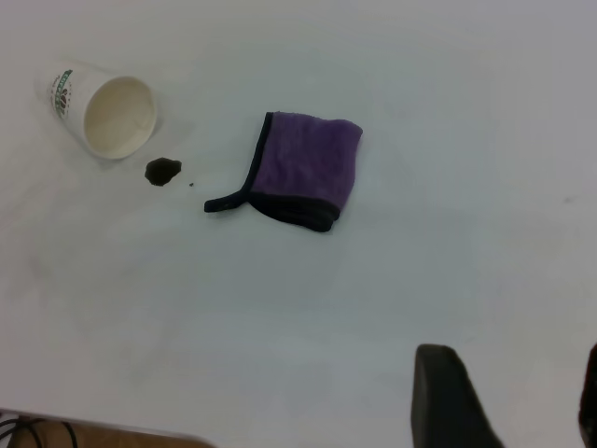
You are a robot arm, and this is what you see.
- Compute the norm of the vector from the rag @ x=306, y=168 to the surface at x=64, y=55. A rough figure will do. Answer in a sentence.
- As the crow flies, the rag @ x=306, y=168 to the surface at x=64, y=55 is 14 in.
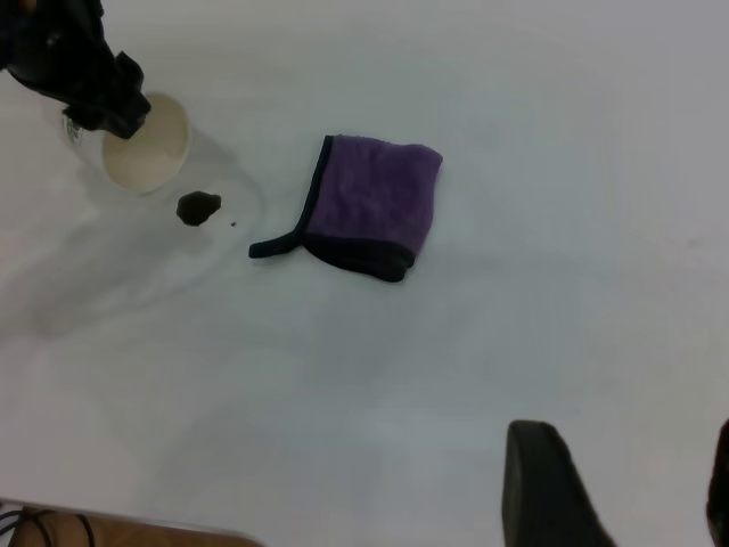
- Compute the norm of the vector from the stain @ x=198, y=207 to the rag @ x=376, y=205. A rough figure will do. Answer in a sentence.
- As the crow flies, the stain @ x=198, y=207 to the rag @ x=376, y=205 is 6 in.
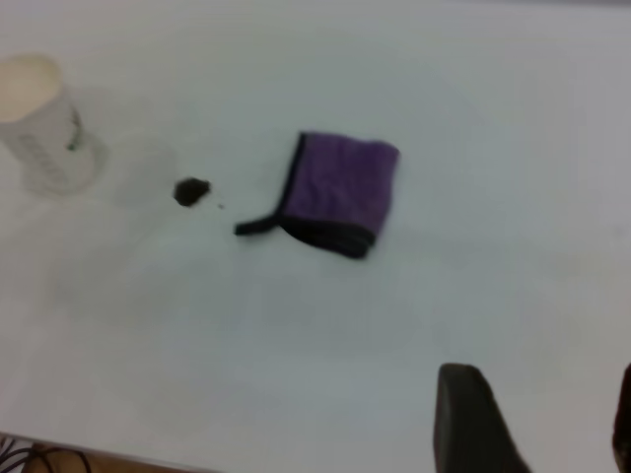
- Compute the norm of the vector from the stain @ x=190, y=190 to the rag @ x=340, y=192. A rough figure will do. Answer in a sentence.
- As the crow flies, the stain @ x=190, y=190 to the rag @ x=340, y=192 is 6 in.
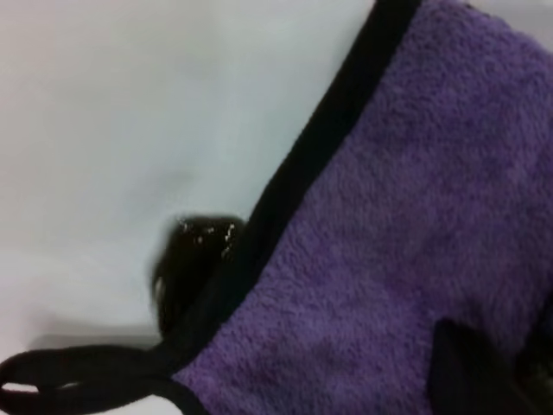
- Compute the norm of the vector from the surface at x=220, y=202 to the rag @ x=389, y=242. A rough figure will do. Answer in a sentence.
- As the crow flies, the surface at x=220, y=202 to the rag @ x=389, y=242 is 2 in.
